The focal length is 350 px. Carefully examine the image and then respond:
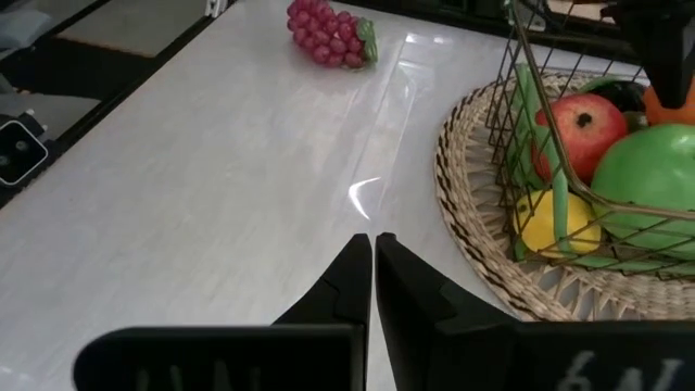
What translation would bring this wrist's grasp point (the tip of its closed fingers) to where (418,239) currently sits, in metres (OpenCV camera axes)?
(0.049, 0.020, 0.184)

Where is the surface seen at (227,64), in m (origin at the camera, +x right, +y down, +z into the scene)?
(-0.144, -0.155, 0.427)

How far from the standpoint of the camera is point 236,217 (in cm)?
29.6

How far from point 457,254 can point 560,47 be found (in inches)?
14.63

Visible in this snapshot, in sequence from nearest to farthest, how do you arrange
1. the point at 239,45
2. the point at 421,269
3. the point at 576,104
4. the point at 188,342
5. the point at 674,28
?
the point at 188,342, the point at 421,269, the point at 674,28, the point at 576,104, the point at 239,45

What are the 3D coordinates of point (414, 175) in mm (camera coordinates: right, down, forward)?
(64, -17, 334)

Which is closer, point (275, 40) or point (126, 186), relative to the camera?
point (126, 186)

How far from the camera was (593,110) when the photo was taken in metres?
0.26

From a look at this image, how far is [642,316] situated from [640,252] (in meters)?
0.05

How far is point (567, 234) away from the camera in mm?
243

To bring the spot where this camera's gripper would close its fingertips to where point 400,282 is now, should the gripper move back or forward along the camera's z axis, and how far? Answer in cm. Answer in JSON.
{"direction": "back", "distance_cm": 3.4}

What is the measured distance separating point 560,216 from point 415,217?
112mm

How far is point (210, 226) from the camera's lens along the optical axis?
289 mm

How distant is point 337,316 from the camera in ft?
0.20

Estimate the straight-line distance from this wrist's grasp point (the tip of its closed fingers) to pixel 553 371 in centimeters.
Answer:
7.5

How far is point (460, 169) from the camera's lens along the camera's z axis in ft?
1.10

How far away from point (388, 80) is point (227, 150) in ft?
0.68

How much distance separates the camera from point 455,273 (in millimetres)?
276

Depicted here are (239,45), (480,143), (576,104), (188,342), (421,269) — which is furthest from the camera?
(239,45)

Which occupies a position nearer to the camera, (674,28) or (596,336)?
(596,336)

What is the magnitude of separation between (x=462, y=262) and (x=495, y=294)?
34 mm

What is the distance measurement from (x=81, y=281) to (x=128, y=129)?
0.16 metres

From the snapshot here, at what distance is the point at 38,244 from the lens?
0.889ft

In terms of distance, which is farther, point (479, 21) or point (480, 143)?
point (479, 21)

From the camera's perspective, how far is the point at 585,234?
0.25 metres

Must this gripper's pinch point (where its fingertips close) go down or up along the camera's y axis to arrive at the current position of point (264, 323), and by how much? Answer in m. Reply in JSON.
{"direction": "down", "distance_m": 0.072}

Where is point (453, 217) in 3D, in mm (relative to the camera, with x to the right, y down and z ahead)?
(92, 21, 304)
